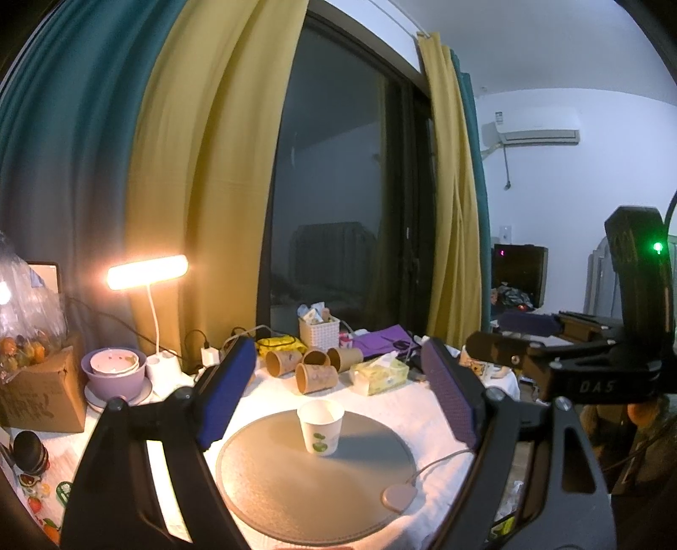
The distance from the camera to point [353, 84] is 108.2 centimetres.
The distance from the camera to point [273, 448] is 36.7 centimetres.
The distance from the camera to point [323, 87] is 96.2 centimetres.
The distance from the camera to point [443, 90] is 127.1 centimetres.
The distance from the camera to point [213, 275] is 60.6 centimetres.
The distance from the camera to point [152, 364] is 47.0 centimetres.
